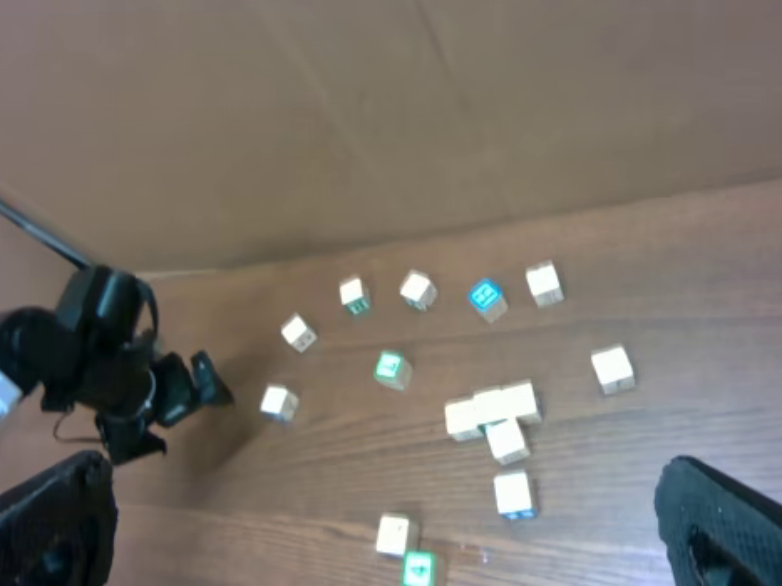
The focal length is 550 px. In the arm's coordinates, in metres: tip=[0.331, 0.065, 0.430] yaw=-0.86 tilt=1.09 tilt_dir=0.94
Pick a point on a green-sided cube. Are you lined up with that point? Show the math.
Green-sided cube: at (421, 561)
Where the gripper would land if lowered straight down: below the image
Gap right in the image ≈ -0.165 m
Gap up in the image ≈ 0.049 m
Image right, in the arm's axes = (cos(yaw), sin(yaw)) = (cos(-0.86), sin(-0.86)) = (0.652, -0.758)
Image up, in the arm's axes = (-sin(yaw), cos(yaw)) = (0.758, 0.652)
Move = gap right × image right + gap up × image up = -0.165 × (0.652, -0.758) + 0.049 × (0.758, 0.652) = (-0.070, 0.157) m
Goal = tip + move = (0.331, 0.065) + (-0.070, 0.157) = (0.261, 0.222) m
Distance to move = √((-0.070)² + 0.157²) = 0.172 m
Lined up (within 0.02 m)? 0.172 ≥ 0.02, so no
